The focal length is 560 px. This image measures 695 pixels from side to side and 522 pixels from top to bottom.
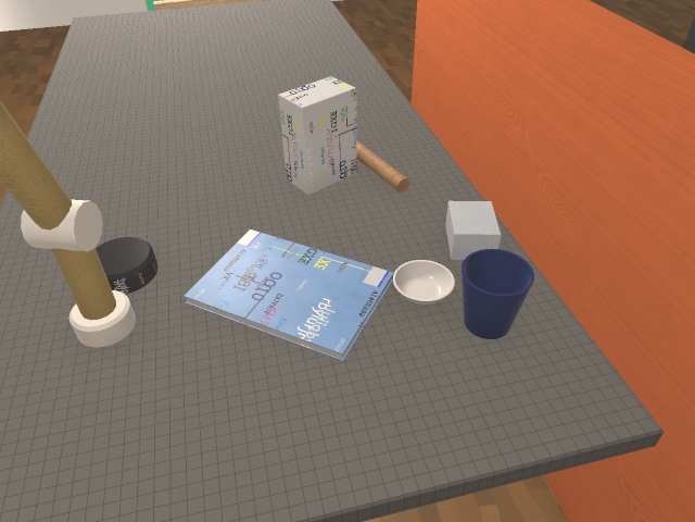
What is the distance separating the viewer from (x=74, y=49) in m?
1.411

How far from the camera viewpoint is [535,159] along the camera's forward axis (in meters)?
1.282

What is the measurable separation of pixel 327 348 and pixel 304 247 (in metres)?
0.186

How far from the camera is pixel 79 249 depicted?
1.879 feet

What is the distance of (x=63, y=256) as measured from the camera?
58.5cm

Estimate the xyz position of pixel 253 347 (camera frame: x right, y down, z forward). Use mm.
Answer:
(-110, 101, 657)

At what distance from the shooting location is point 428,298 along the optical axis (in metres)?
0.709

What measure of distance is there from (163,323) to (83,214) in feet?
0.582

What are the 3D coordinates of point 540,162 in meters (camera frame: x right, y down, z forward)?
(0.434, -0.221, 1.266)

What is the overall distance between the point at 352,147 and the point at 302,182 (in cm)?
9.9

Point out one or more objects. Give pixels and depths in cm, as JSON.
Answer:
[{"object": "cup", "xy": [495, 278], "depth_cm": 67.6}, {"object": "book", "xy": [292, 293], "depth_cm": 70.8}, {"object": "box", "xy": [319, 134], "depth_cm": 84.7}, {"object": "can", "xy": [127, 263], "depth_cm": 72.2}]

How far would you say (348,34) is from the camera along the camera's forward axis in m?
1.464

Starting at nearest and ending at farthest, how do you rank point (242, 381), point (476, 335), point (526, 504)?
1. point (242, 381)
2. point (476, 335)
3. point (526, 504)

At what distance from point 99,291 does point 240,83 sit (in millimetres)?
743

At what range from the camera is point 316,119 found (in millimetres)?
828

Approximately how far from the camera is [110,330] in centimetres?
64.6

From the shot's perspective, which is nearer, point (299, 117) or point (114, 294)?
point (114, 294)

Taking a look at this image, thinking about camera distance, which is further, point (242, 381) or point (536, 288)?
point (536, 288)
